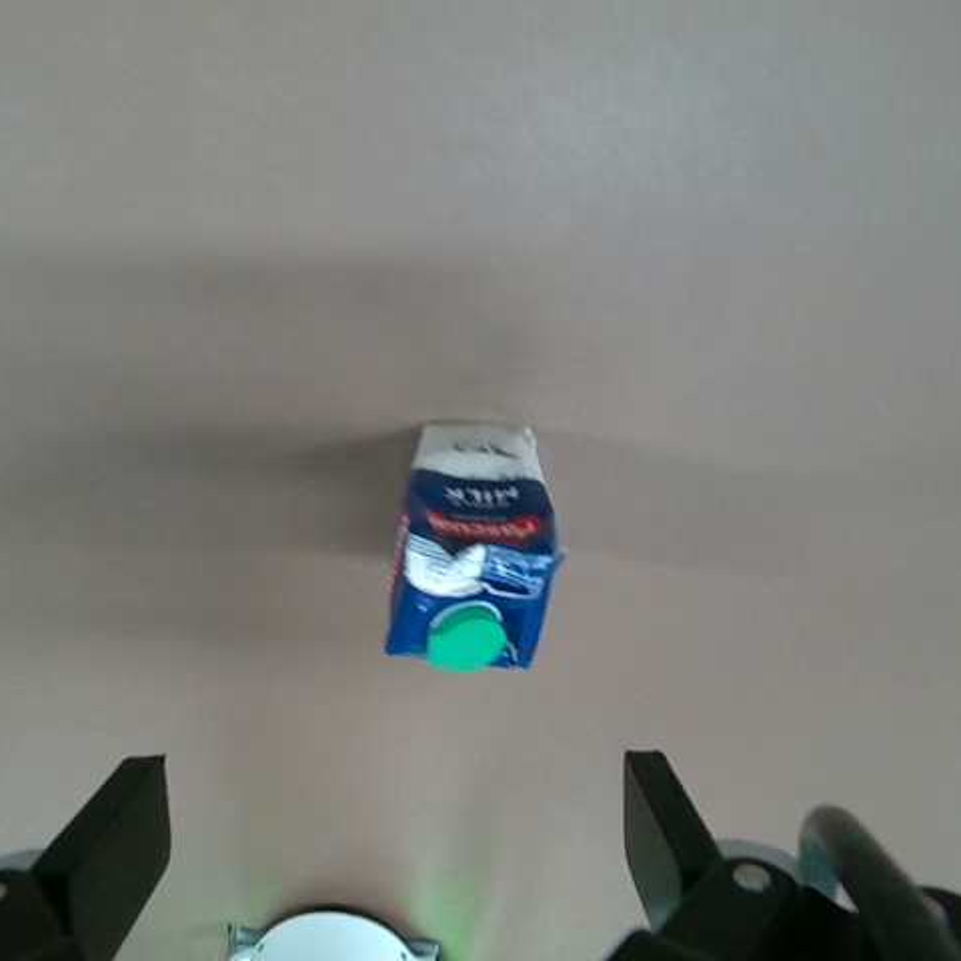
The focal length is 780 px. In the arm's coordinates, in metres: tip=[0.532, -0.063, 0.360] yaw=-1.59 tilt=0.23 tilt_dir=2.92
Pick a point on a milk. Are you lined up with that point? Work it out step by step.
Milk: pixel (477, 543)
Going straight down, the gripper lands at: (449, 392)
Error right in the picture ≈ 0.018 m
Error up in the picture ≈ -0.023 m
Picture right, in the arm's axes = (cos(yaw), sin(yaw)) = (cos(-1.59), sin(-1.59)) = (-0.019, -1.000)
Picture up, in the arm's axes = (-sin(yaw), cos(yaw)) = (1.000, -0.019)
Move = error right · picture right + error up · picture up = 0.018 · (-0.019, -1.000) + (-0.023) · (1.000, -0.019) = (-0.023, -0.018) m
Target = tip + move = (0.532, -0.063) + (-0.023, -0.018) = (0.509, -0.081) m
Distance to move = √((-0.023)² + (-0.018)²) = 0.029 m
Lined up (within 0.02 m)? 0.029 ≥ 0.02, so no
